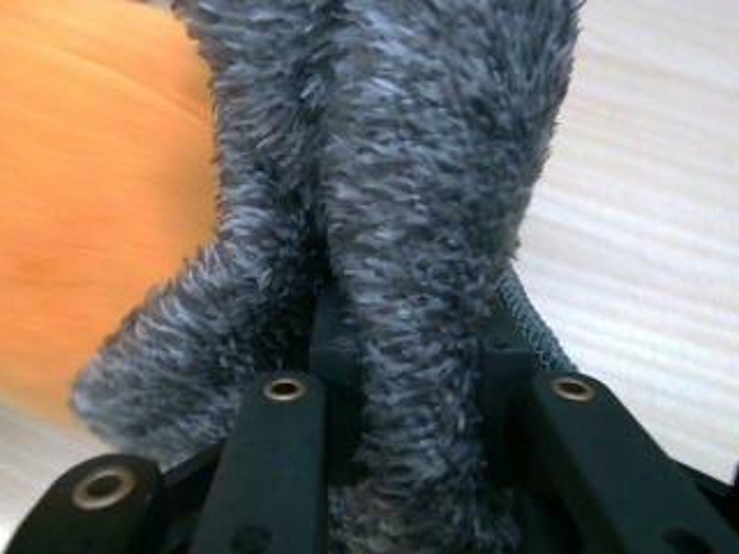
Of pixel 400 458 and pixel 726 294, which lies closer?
pixel 400 458

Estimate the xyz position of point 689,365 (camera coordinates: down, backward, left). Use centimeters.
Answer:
(3.4, -19.4, -12.2)

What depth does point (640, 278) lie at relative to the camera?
0.690ft

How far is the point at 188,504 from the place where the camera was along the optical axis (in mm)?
64

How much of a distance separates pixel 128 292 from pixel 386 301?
72mm

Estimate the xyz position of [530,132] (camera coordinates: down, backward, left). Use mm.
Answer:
(-22, -77, -24)

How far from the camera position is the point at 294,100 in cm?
8.0

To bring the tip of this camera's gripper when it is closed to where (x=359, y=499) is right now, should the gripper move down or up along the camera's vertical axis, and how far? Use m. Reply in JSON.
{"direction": "down", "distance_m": 0.030}

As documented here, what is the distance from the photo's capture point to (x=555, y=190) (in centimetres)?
22.9

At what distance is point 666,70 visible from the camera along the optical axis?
0.879 ft

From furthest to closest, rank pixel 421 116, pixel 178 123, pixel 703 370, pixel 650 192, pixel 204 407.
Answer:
1. pixel 650 192
2. pixel 703 370
3. pixel 178 123
4. pixel 204 407
5. pixel 421 116

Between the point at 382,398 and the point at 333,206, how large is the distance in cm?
3.0

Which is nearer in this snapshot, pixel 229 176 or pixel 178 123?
pixel 229 176

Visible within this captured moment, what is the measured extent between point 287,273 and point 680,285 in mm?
186

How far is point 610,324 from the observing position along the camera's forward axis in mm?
200

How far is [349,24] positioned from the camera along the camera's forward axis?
73 millimetres

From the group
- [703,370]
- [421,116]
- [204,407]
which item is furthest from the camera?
[703,370]

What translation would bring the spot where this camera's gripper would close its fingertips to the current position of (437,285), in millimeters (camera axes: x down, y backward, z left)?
(-5, 36, -5)

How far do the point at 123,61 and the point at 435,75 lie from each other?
0.080 metres

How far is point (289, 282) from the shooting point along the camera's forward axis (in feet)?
0.298

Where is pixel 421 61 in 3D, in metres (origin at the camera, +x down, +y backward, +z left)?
(-0.030, -0.071, -0.007)

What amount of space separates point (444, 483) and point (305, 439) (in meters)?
0.028

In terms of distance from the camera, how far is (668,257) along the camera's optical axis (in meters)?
0.216

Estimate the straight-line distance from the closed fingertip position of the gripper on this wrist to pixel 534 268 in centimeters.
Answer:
11.7

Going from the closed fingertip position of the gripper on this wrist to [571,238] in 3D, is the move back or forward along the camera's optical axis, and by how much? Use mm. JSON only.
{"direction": "forward", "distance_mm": 105}

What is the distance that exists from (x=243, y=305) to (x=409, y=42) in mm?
50

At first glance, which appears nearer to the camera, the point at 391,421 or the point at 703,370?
the point at 391,421
